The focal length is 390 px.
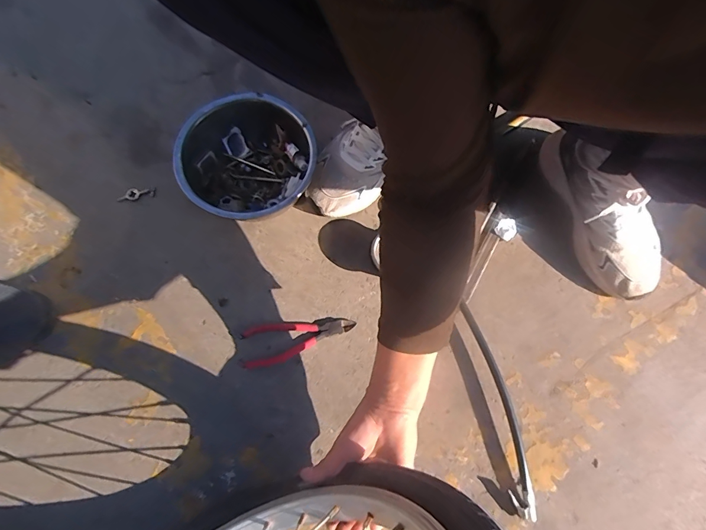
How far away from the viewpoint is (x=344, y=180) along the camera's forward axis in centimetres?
55.2

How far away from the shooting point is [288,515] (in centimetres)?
40.5

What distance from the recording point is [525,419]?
50.0 centimetres

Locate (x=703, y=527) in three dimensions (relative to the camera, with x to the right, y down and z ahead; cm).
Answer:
(42.4, 31.8, 47.1)

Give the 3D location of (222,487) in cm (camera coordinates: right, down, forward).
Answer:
(-15.8, 26.7, 46.9)

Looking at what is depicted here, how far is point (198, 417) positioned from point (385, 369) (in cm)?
26.2

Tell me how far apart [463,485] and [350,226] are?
14.58 inches

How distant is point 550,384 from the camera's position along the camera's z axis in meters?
0.513

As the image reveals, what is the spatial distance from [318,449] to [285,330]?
0.512 ft

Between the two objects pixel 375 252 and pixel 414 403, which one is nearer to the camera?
pixel 414 403

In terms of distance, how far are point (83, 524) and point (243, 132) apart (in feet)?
1.765

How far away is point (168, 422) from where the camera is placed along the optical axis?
0.492 metres

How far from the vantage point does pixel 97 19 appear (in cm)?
73.2

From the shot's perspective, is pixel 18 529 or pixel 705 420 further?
pixel 705 420

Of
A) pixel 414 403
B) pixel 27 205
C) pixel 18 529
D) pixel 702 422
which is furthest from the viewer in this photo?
pixel 27 205

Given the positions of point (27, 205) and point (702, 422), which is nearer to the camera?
point (702, 422)

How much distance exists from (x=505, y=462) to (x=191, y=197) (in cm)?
52.0

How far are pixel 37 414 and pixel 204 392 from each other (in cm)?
20.7

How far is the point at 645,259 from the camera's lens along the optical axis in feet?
1.701

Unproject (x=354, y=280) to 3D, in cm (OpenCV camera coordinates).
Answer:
(0.2, 2.2, 55.6)

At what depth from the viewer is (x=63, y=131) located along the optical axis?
0.613m

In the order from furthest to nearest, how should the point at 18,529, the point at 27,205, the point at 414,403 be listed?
1. the point at 27,205
2. the point at 18,529
3. the point at 414,403

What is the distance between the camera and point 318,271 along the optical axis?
55.9 cm
